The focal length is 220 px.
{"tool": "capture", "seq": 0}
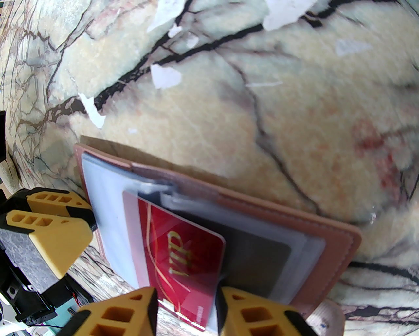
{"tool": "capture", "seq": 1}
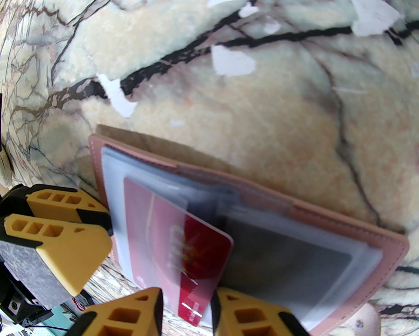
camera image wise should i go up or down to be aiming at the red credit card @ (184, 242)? up
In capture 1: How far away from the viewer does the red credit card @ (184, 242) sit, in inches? ~3.4 in
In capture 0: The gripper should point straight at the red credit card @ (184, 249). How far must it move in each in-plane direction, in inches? left by 0.2 in, then up by 0.5 in
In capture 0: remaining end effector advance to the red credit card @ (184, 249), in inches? ~0.3 in
